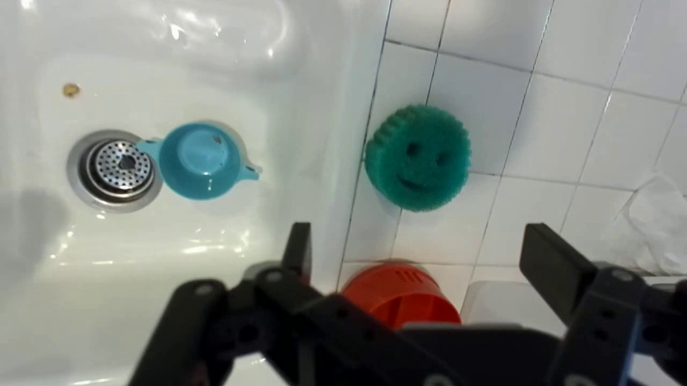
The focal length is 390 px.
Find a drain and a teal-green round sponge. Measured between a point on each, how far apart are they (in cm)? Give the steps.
Drain: at (121, 165), depth: about 51.2 cm
Teal-green round sponge: at (421, 158), depth: about 35.5 cm
Gap in the image plane: about 35.9 cm
Depth gap = 51.2 - 35.5 = 15.7 cm
Total distance = sqrt(gap in the image plane^2 + depth gap^2) = sqrt(35.9^2 + 15.7^2) = 39.2 cm
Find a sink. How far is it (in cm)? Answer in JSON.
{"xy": [214, 246], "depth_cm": 57.8}
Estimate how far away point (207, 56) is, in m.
0.489
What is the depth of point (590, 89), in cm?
42.5
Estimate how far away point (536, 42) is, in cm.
39.0
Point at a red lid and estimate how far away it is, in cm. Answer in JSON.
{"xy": [391, 289], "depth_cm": 37.2}
